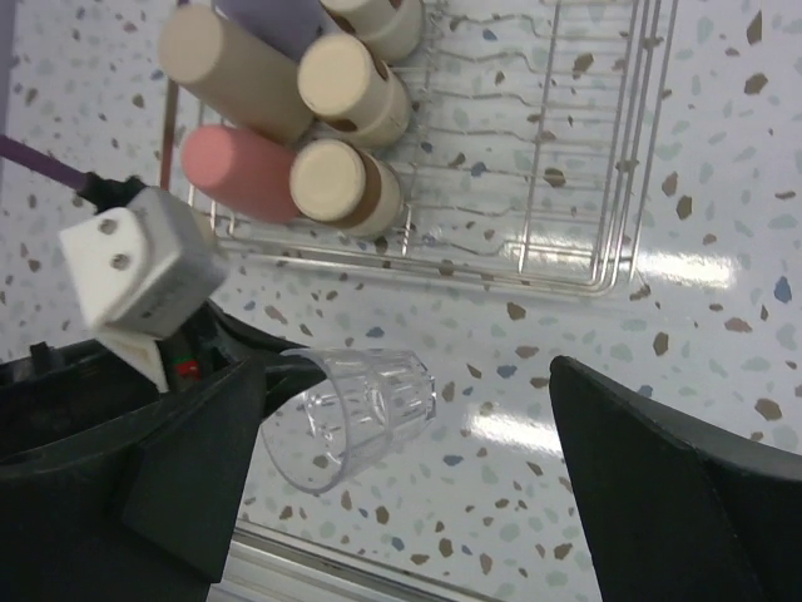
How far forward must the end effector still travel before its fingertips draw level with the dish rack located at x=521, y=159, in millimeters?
318mm
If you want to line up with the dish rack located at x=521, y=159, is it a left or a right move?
Right
